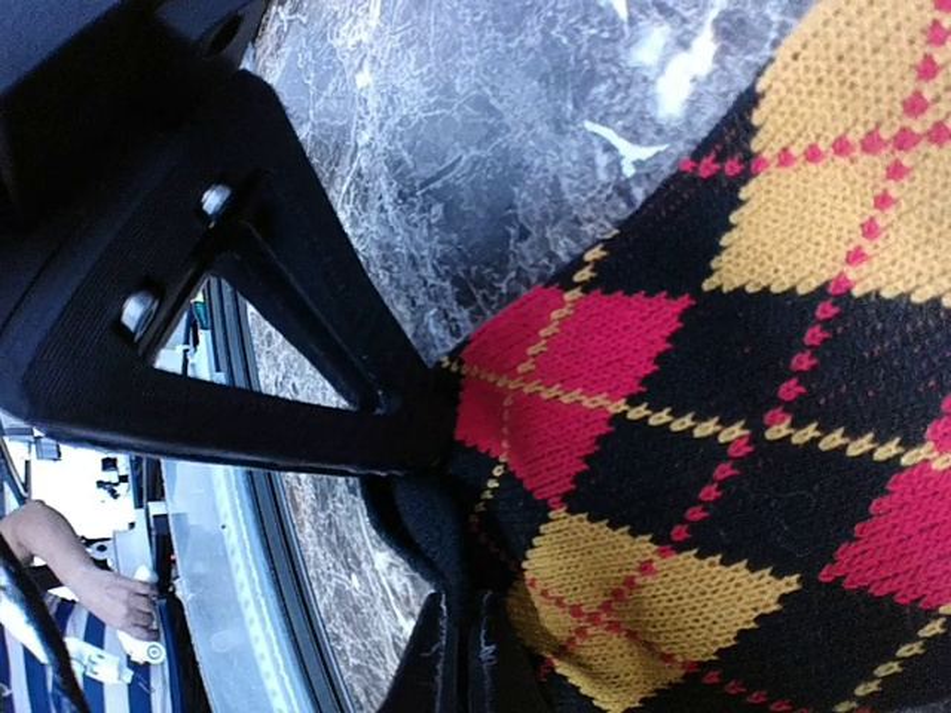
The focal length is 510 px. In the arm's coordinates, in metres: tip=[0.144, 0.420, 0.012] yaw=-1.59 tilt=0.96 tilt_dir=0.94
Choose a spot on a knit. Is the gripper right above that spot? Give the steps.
Knit: pixel (699, 474)
Spot straight below the gripper: (470, 613)
Gap right in the picture ≈ 0.047 m
Gap up in the picture ≈ 0.035 m
Picture right, in the arm's axes = (cos(yaw), sin(yaw)) = (cos(-1.59), sin(-1.59)) = (-0.019, -1.000)
Picture up, in the arm's axes = (-sin(yaw), cos(yaw)) = (1.000, -0.019)
Move = gap right × picture right + gap up × picture up = 0.047 × (-0.019, -1.000) + 0.035 × (1.000, -0.019) = (0.034, -0.048) m
New position = tip + move = (0.144, 0.420) + (0.034, -0.048) = (0.178, 0.372) m
Distance to move = √(0.034² + (-0.048)²) = 0.059 m
Lined up (within 0.02 m)? 0.059 ≥ 0.02, so no
